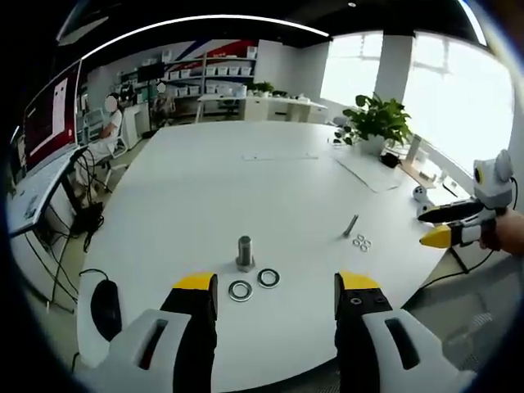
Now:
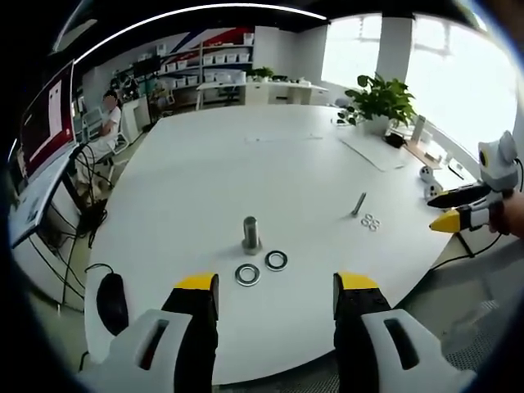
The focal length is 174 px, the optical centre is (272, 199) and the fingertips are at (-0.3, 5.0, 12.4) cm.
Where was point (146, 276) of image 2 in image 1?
[140, 283]
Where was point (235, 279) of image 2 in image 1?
[228, 294]
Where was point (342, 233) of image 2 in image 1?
[334, 253]
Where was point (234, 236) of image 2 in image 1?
[228, 253]
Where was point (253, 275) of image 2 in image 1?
[246, 291]
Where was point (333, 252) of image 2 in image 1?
[325, 271]
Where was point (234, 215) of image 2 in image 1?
[229, 233]
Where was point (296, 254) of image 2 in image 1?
[289, 271]
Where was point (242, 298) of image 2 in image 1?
[236, 312]
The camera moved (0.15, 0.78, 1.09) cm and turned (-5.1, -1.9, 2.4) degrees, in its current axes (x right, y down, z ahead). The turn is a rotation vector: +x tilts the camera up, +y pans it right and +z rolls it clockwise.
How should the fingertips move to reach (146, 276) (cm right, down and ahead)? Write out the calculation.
In image 1: (140, 283)
Lens distortion: too large to triangulate
Depth ≈ 20.6 cm
Right of the camera ≈ -20.8 cm
Down from the camera ≈ 12.7 cm
From the fingertips = (right, down, depth) − fingertips = (-20.8, 12.7, 20.6) − (-0.3, 5.0, 12.4) = (-20.5, 7.7, 8.2) cm
Would the fingertips close on that exact spot? no
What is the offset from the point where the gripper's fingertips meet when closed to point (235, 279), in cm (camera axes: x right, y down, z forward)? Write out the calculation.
In image 1: (228, 294)
Lens distortion: too large to triangulate
Depth ≈ 22.9 cm
Right of the camera ≈ -5.5 cm
Down from the camera ≈ 11.7 cm
From the fingertips = (right, down, depth) − fingertips = (-5.5, 11.7, 22.9) − (-0.3, 5.0, 12.4) = (-5.2, 6.7, 10.5) cm
Would the fingertips close on that exact spot? no
